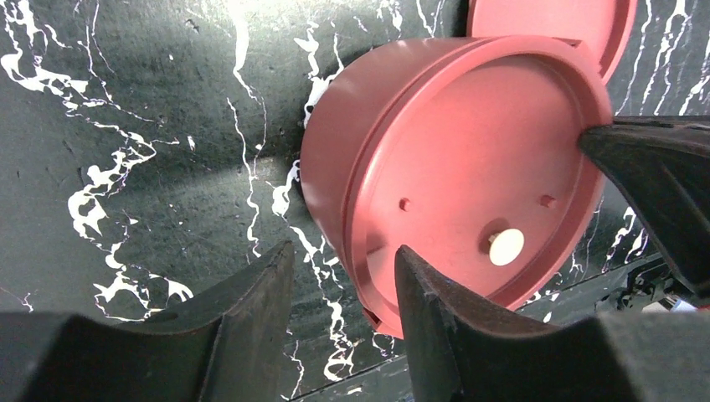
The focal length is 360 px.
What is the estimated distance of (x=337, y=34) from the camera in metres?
0.206

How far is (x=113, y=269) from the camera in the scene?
8.33 inches

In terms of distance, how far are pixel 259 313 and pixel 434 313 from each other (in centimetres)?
4.3

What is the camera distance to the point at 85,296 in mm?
212

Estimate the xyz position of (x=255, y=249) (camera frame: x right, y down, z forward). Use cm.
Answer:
(-6.2, 3.0, 24.2)

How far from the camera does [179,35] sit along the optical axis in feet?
0.587

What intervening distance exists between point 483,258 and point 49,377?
18.7 cm

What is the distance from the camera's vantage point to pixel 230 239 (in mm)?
232

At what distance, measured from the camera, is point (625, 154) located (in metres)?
0.160

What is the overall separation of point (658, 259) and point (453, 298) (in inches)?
20.81

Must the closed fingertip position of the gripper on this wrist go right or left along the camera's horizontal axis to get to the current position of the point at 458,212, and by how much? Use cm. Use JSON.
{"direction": "right", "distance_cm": 5.4}

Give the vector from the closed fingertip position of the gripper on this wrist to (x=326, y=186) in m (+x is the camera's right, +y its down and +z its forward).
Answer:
(-0.007, -0.026, 0.009)

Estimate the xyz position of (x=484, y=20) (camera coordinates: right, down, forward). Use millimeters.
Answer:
(88, -119, 232)

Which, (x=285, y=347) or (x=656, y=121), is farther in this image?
(x=285, y=347)

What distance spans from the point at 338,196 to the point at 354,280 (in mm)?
36

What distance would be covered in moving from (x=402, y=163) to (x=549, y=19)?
0.195m

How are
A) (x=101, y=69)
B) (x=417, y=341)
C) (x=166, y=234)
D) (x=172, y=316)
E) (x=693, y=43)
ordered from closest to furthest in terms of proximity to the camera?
1. (x=172, y=316)
2. (x=417, y=341)
3. (x=101, y=69)
4. (x=166, y=234)
5. (x=693, y=43)

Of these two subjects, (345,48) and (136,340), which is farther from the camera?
(345,48)

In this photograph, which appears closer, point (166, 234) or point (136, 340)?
point (136, 340)

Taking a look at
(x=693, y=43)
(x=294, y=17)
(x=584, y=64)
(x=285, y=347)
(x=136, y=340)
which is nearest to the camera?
(x=136, y=340)

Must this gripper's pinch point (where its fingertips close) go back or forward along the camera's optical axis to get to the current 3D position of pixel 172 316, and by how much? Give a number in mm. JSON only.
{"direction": "back", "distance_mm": 76}

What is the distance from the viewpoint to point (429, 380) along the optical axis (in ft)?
0.269

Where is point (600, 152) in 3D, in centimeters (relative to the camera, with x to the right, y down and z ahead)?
(12.0, -2.5, 17.0)

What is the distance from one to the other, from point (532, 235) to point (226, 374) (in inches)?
7.17

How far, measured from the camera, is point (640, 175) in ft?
0.518

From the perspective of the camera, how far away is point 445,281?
3.90 inches

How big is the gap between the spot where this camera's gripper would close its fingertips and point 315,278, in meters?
0.127
